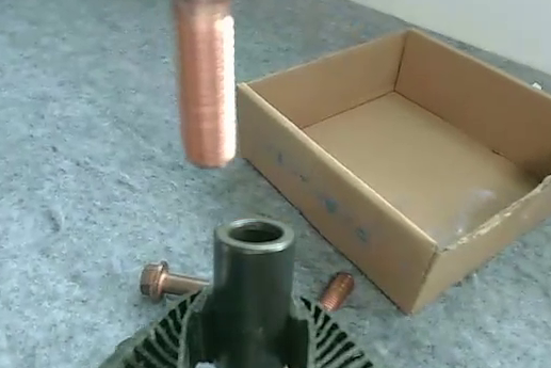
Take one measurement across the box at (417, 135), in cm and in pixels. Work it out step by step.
Actual span ≈ 16.0 cm
Edge pixels: (330, 54), (521, 233)
Apparent span = √((521 − 330)² + (233 − 54)²) = 262 px
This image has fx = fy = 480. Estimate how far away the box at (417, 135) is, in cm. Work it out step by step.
Depth = focal length × actual span ÷ apparent span = 480 × 16.0 ÷ 262 = 29.3 cm
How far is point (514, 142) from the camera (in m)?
0.314
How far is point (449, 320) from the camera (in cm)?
23.3
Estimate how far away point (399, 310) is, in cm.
23.7
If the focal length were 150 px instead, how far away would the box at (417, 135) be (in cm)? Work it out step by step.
Depth = focal length × actual span ÷ apparent span = 150 × 16.0 ÷ 262 = 9.2 cm
